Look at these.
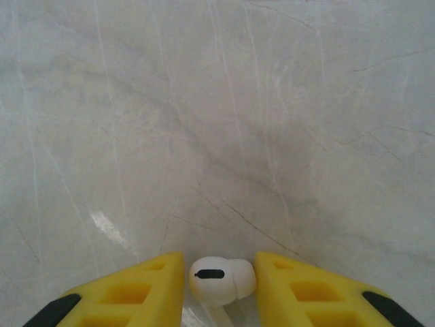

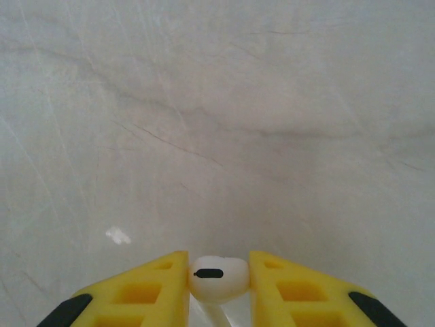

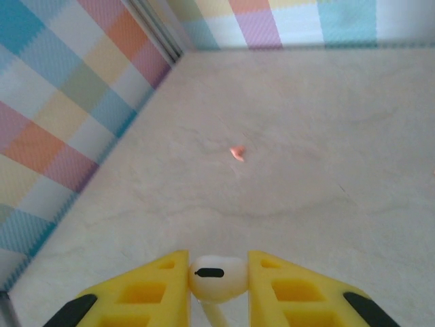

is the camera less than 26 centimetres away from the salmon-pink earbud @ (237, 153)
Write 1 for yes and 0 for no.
0

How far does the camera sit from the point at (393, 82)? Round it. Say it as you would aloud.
thirty-nine centimetres

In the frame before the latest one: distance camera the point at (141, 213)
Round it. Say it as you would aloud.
twelve centimetres

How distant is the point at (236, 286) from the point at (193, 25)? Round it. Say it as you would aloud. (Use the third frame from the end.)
nine centimetres

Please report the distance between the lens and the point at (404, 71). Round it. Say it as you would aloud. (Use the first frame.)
eight centimetres

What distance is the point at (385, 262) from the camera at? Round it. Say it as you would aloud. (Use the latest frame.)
twenty-eight centimetres

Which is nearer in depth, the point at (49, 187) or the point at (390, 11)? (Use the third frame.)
the point at (390, 11)

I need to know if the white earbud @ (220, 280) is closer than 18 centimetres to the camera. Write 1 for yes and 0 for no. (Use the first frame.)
1

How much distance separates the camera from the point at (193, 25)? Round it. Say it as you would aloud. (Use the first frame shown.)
nine centimetres

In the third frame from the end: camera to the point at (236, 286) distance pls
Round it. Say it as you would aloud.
nine centimetres

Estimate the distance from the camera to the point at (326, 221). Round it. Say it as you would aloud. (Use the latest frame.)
thirty-three centimetres

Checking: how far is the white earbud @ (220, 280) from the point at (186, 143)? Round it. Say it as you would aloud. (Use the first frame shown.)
five centimetres

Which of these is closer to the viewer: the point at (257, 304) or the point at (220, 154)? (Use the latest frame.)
the point at (257, 304)

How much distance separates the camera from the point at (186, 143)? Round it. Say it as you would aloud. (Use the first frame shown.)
ten centimetres

